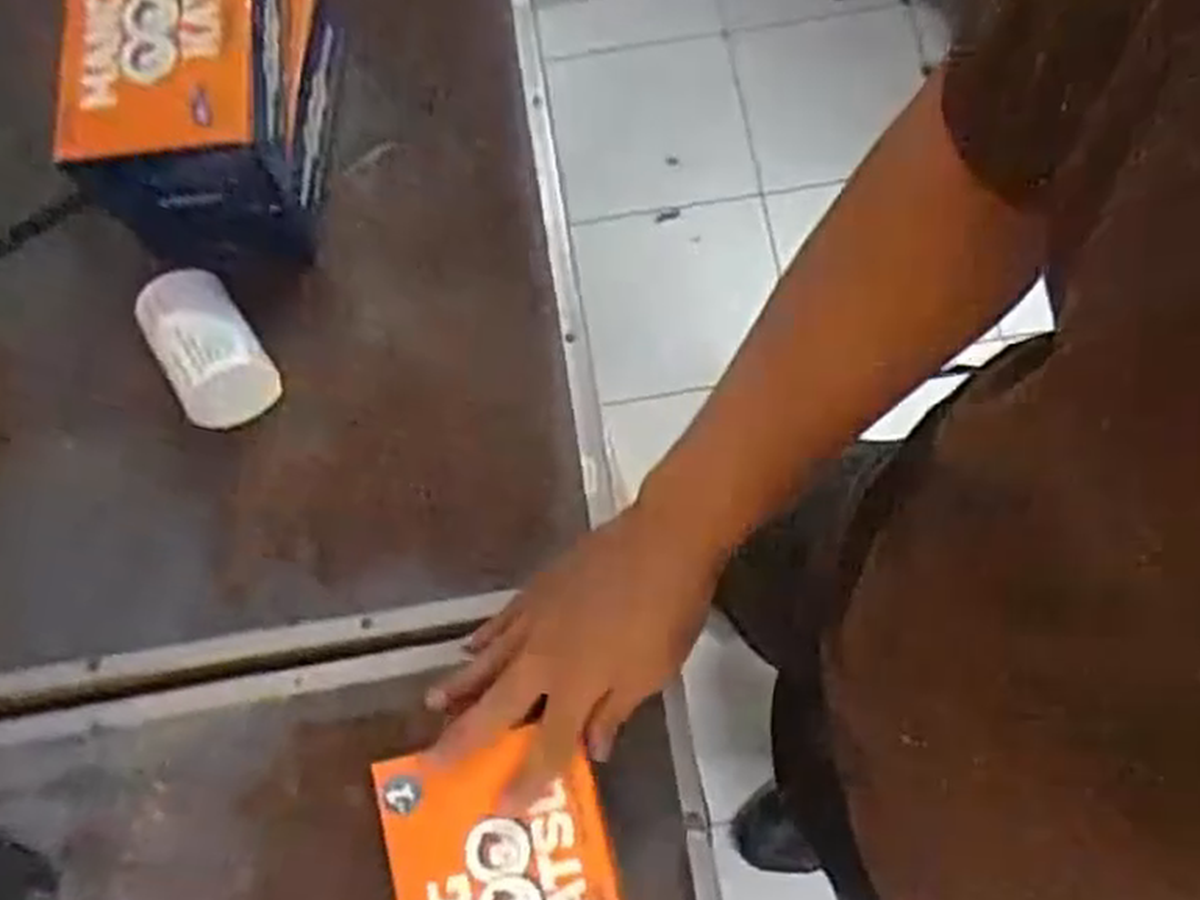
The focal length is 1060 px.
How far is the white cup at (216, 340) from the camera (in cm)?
65.1
